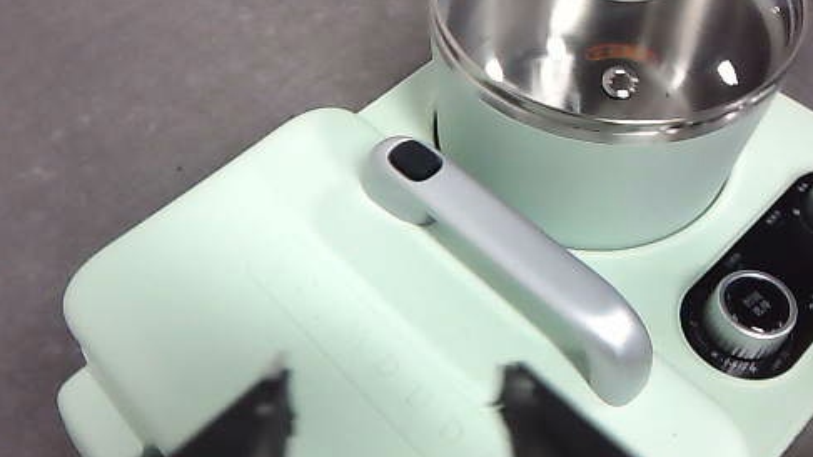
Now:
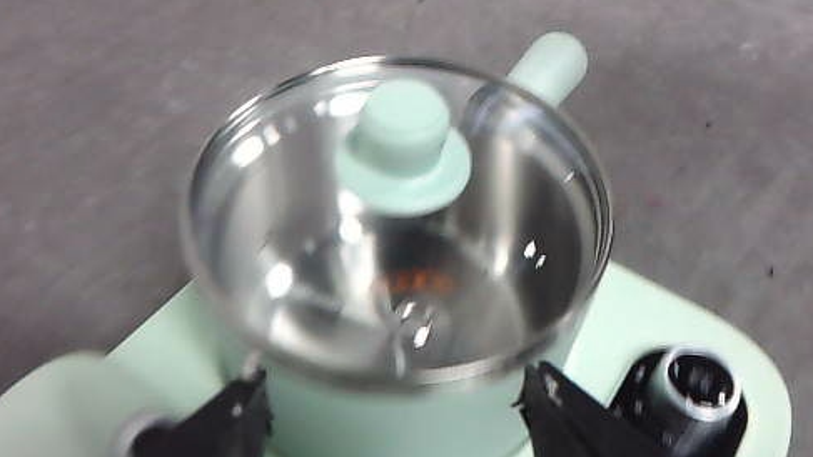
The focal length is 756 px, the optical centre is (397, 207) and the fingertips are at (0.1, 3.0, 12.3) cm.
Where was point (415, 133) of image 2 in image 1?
out of view
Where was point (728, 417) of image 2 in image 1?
out of view
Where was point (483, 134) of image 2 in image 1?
out of view
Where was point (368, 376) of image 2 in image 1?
[571, 120]
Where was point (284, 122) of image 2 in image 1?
out of view
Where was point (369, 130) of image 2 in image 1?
out of view
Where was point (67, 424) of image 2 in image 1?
[330, 153]
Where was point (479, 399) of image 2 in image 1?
[658, 161]
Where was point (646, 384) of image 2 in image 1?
[807, 195]
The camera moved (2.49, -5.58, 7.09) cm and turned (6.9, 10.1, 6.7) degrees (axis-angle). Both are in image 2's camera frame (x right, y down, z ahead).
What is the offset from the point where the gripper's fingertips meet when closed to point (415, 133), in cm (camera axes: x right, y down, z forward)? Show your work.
Same point in image 1: out of view, so can't triangulate
Depth ≈ 25.2 cm
Right of the camera = (x - centre x) × depth / focal length = (415 - 397) × 25.2 / 756 = 0.6 cm
Down from the camera = (y - centre y) × depth / focal length = (133 - 207) × 25.2 / 756 = -2.5 cm
Offset = (right, down, depth) - fingertips = (0.6, -2.5, 25.2) - (0.1, 3.0, 12.3) = (0.5, -5.5, 12.9) cm
Would closing now pinch that exact spot? no
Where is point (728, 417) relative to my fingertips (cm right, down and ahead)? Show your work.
Same point in image 1: out of view, so can't triangulate
Depth ≈ 31.3 cm
Right of the camera = (x - centre x) × depth / focal length = (728 - 397) × 31.3 / 756 = 13.7 cm
Down from the camera = (y - centre y) × depth / focal length = (417 - 207) × 31.3 / 756 = 8.7 cm
Offset = (right, down, depth) - fingertips = (13.7, 8.7, 31.3) - (0.1, 3.0, 12.3) = (13.6, 5.7, 19.0) cm
Would closing now pinch that exact spot? no
